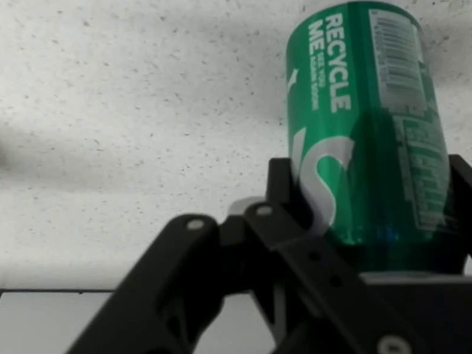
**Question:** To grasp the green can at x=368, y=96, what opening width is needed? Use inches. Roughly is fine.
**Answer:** 2 in

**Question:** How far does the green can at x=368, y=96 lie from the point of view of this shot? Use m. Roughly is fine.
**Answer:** 0.15 m

